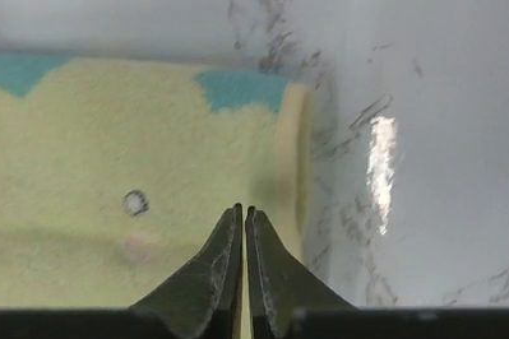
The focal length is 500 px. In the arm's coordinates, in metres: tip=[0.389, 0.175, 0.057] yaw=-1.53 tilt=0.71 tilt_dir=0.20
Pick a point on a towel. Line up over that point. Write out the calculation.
Towel: pixel (15, 181)
Where the gripper would land: (255, 199)
Error right in the image ~ -0.092 m
Error up in the image ~ 0.004 m
Image right, in the arm's axes = (cos(yaw), sin(yaw)) = (cos(-1.53), sin(-1.53)) = (0.041, -0.999)
Image up, in the arm's axes = (-sin(yaw), cos(yaw)) = (0.999, 0.041)
Move = error right * image right + error up * image up = -0.092 * (0.041, -0.999) + 0.004 * (0.999, 0.041) = (0.000, 0.092) m
Target = tip + move = (0.389, 0.175) + (0.000, 0.092) = (0.389, 0.267) m
Length of the move = sqrt(0.000**2 + 0.092**2) = 0.092 m
Already lined up (within 0.02 m)? 0.092 >= 0.02, so no
